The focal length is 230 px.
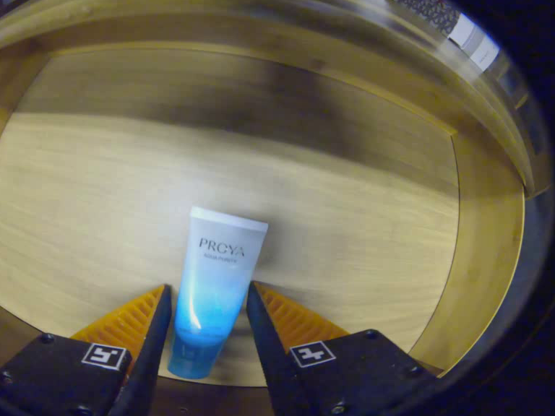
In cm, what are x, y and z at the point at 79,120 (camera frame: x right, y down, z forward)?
(-14.2, -7.7, 11.4)

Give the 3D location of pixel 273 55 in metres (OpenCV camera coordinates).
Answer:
(0.008, -0.143, 0.155)

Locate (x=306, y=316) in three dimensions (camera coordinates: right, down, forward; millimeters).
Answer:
(19, 64, 109)

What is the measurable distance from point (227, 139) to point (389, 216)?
0.463 feet

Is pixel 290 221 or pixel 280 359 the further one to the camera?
pixel 290 221

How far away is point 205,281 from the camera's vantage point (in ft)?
0.347

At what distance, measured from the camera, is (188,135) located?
0.137 metres

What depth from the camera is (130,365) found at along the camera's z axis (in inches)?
2.07

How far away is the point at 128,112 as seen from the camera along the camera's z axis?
0.415 ft

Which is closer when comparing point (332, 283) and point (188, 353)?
point (188, 353)

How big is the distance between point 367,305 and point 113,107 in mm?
263

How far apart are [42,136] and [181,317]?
0.188 metres

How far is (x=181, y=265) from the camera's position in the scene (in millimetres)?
128

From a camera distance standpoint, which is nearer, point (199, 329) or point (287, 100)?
point (199, 329)

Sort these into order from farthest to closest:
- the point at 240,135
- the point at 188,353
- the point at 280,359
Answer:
the point at 240,135 → the point at 188,353 → the point at 280,359

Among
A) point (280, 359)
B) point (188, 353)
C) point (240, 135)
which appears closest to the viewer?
point (280, 359)

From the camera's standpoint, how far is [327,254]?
15.5 cm

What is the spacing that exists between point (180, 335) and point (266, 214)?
98 mm

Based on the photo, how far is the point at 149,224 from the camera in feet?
0.409

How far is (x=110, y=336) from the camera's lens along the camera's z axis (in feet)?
0.214

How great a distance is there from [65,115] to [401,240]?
299 mm

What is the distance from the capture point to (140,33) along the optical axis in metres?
0.114

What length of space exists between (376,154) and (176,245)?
169 millimetres
